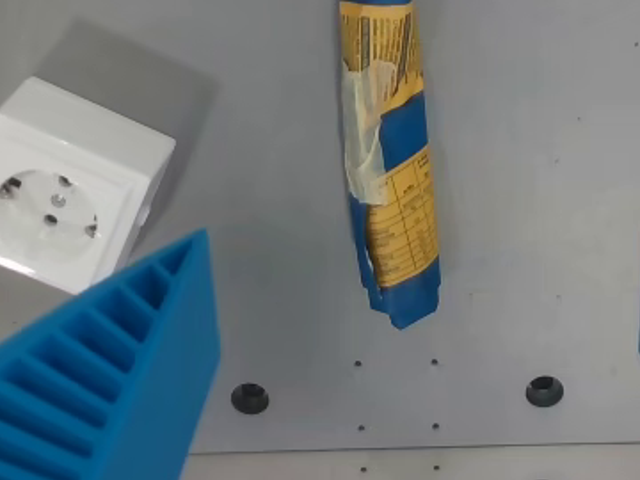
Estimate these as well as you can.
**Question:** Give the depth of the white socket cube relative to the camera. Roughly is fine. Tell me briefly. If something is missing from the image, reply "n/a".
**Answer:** The white socket cube sits 44 cm from the camera.

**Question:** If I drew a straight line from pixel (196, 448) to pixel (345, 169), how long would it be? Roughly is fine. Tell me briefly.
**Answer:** The 3D distance between pixel (196, 448) and pixel (345, 169) comes to 16 cm.

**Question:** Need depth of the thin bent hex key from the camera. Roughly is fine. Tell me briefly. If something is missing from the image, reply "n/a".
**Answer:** n/a

